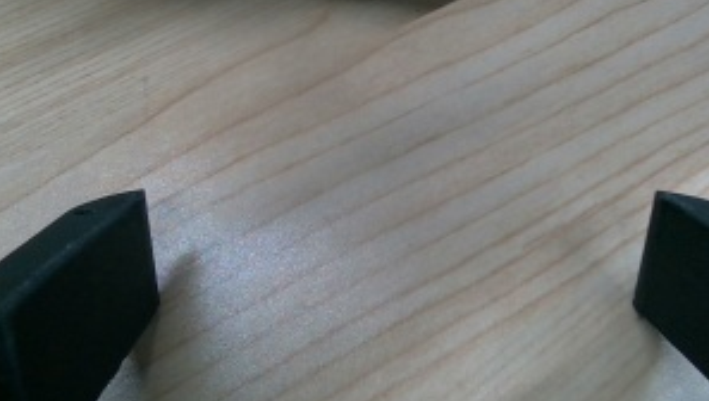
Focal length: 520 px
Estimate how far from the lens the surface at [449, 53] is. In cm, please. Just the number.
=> 11.3
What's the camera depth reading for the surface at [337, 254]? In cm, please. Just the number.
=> 9.4
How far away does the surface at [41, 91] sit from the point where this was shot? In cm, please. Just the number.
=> 10.1
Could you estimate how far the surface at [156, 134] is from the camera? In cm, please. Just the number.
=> 10.0
